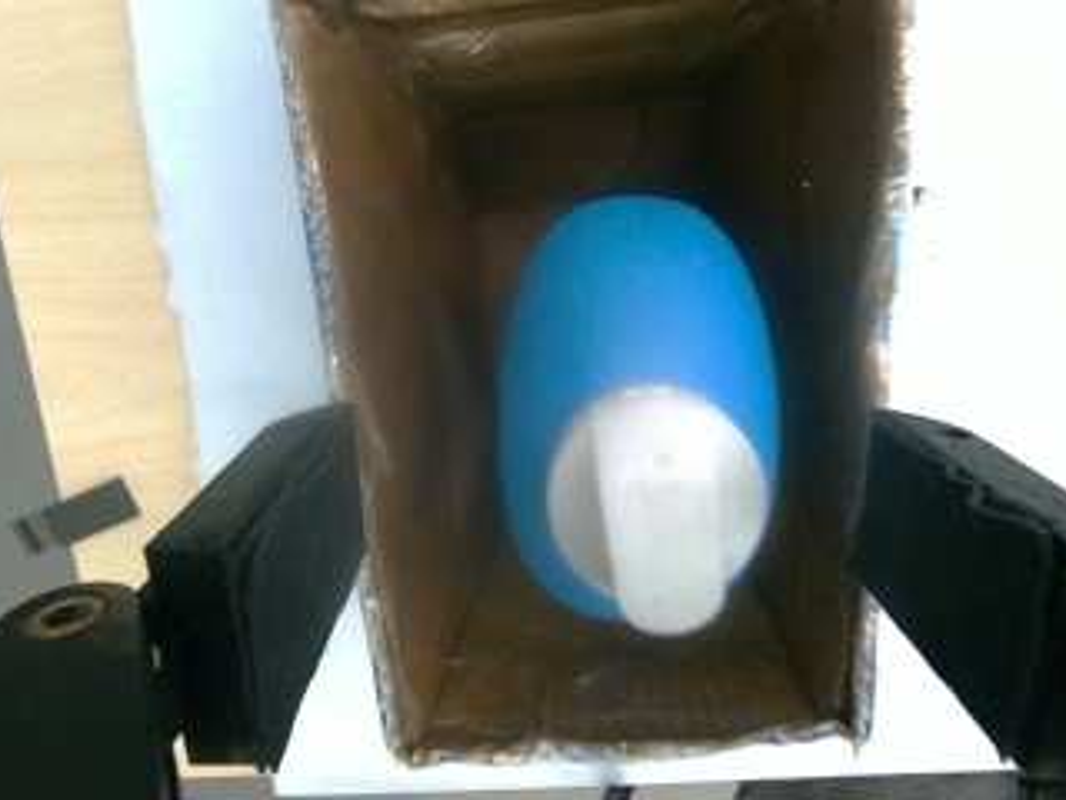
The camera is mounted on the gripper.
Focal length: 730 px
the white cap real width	3.5 centimetres
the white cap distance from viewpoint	11.2 centimetres
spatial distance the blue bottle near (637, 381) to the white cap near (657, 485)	1.8 centimetres
